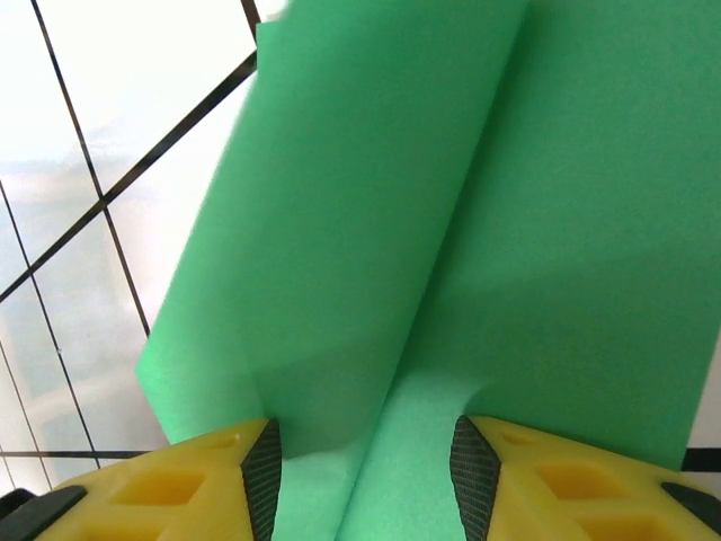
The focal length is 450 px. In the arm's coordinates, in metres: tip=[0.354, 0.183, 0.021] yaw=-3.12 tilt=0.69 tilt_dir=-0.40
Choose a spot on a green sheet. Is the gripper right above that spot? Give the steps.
Green sheet: at (450, 225)
Spot straight below the gripper: (396, 419)
Gap right in the image ≈ 0.013 m
Gap up in the image ≈ 0.044 m
Image right, in the arm's axes = (cos(yaw), sin(yaw)) = (cos(-3.12), sin(-3.12)) = (-1.000, -0.022)
Image up, in the arm's axes = (-sin(yaw), cos(yaw)) = (0.022, -1.000)
Move = gap right * image right + gap up * image up = 0.013 * (-1.000, -0.022) + 0.044 * (0.022, -1.000) = (-0.012, -0.044) m
Target = tip + move = (0.354, 0.183) + (-0.012, -0.044) = (0.342, 0.139) m
Length of the move = sqrt((-0.012)^2 + (-0.044)^2) = 0.046 m
Lined up (within 0.02 m)? 0.046 >= 0.02, so no
